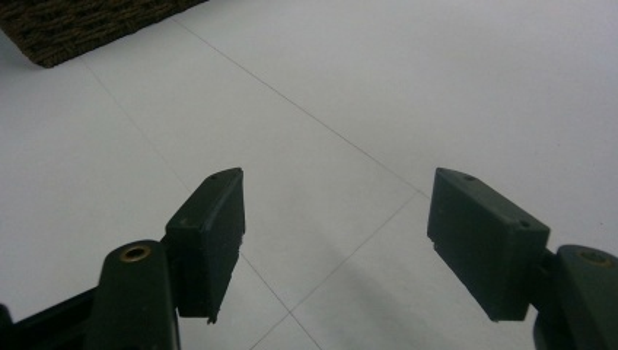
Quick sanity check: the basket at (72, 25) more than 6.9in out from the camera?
Yep.
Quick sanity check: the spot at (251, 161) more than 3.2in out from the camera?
Yep.
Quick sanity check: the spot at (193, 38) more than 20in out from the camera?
Nope.
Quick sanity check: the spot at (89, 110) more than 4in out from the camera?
Yep.
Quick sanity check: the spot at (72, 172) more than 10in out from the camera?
Nope.
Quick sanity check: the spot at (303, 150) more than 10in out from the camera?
Nope.
